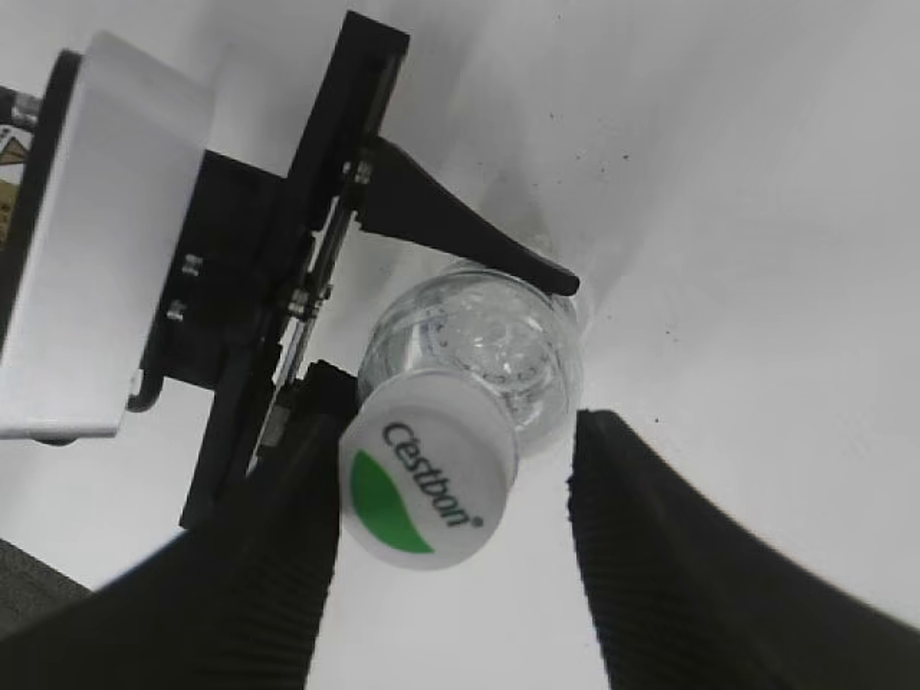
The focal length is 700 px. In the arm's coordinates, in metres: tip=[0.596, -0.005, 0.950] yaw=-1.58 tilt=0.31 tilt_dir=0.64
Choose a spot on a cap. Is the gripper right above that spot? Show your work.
Cap: pixel (427, 489)
Where the gripper would land: (456, 466)
Gap right in the picture ≈ -0.004 m
Gap up in the picture ≈ -0.001 m
Picture right, in the arm's axes = (cos(yaw), sin(yaw)) = (cos(-1.58), sin(-1.58)) = (-0.009, -1.000)
Picture up, in the arm's axes = (-sin(yaw), cos(yaw)) = (1.000, -0.009)
Move = gap right × picture right + gap up × picture up = -0.004 × (-0.009, -1.000) + (-0.001) × (1.000, -0.009) = (-0.001, 0.004) m
Target = tip + move = (0.596, -0.005) + (-0.001, 0.004) = (0.595, -0.001) m
Distance to move = √((-0.001)² + 0.004²) = 0.004 m
Lined up (within 0.02 m)? 0.004 < 0.02, so yes
